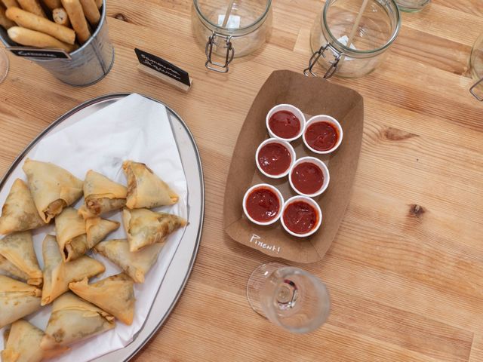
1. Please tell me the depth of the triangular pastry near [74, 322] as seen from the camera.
27.3 in
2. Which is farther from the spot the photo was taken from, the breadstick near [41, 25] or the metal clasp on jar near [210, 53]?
the metal clasp on jar
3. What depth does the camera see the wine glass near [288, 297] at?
28.5 in
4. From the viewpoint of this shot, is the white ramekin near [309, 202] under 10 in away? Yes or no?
no
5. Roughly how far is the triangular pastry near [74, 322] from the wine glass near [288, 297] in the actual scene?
10.1 in
